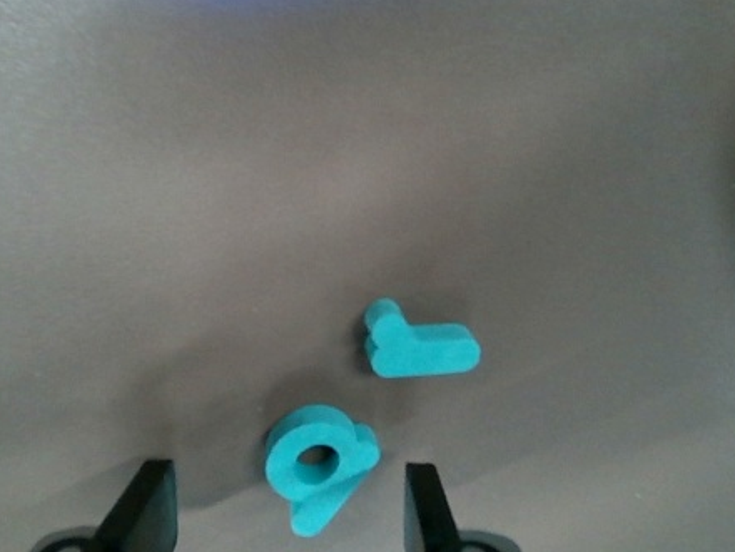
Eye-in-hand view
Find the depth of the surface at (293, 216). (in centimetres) 13.9 cm
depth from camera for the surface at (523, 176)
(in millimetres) 144 mm
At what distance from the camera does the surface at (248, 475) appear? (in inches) 6.4 in
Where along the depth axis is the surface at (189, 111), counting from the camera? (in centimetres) 12.7 cm
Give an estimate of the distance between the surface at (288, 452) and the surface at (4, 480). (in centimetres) 6.9 cm
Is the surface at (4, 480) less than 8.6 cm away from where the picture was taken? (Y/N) N
